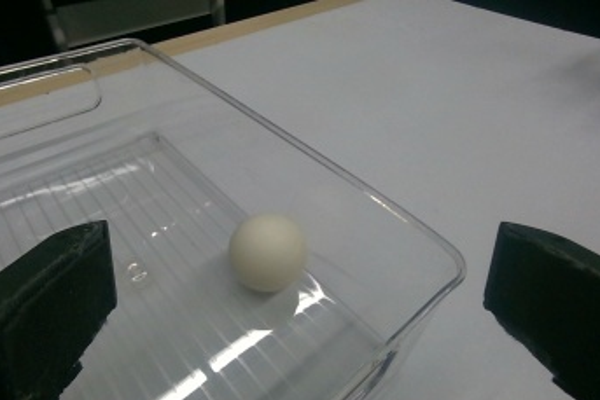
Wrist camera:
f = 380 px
Could you tell me whether the white ball would fit into a gap 10 centimeters wide?
=> yes
